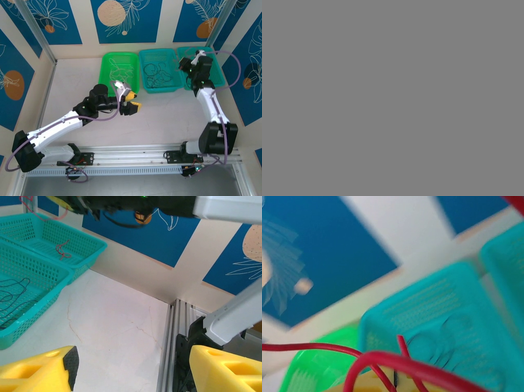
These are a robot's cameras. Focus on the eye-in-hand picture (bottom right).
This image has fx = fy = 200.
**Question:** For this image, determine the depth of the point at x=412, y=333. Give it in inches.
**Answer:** I'd estimate 18.8 inches.

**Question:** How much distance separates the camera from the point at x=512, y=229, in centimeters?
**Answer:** Around 35.8 centimeters.

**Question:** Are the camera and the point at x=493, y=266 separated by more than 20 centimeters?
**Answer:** Yes

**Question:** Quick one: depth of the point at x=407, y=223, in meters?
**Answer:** Close to 0.385 meters.

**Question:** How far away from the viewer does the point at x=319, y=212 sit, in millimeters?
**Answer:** It's roughly 371 millimeters from the lens.

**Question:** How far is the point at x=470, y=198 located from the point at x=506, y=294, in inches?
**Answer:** Roughly 7.0 inches.

